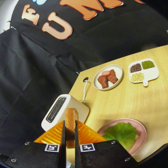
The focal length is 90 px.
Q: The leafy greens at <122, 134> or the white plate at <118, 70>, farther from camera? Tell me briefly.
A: Farther: the white plate
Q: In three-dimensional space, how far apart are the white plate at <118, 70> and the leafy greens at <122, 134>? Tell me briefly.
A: Just about 40.2 centimeters.
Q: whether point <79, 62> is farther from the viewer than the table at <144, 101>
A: yep
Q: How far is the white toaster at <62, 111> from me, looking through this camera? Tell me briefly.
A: About 32.5 centimeters.
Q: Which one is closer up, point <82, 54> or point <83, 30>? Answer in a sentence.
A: Point <83, 30> is nearer the lens.
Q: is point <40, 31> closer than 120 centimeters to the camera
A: yep
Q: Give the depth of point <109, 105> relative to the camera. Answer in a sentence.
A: It's about 39.9 centimeters away.
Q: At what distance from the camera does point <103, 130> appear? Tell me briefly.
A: About 30.1 centimeters.
